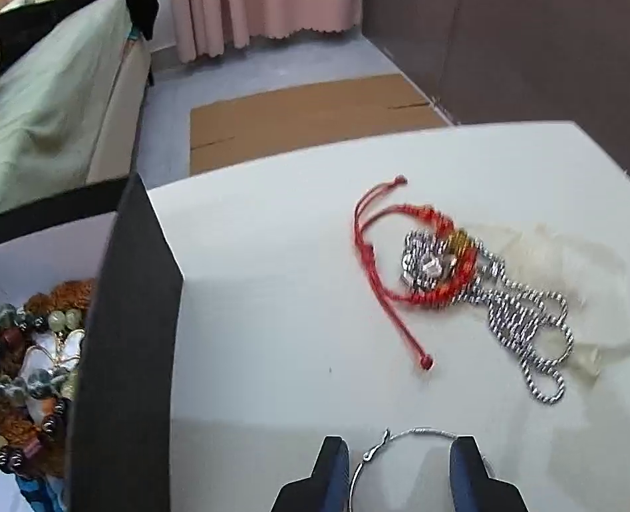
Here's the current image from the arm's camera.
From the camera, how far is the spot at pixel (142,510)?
About 9.4 cm.
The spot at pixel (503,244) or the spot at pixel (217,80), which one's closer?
The spot at pixel (503,244).
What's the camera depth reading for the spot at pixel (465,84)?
About 93.0 cm.
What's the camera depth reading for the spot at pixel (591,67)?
About 52.7 cm.
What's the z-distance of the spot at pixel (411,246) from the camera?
About 17.0 cm.
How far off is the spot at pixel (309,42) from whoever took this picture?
About 148.8 cm.
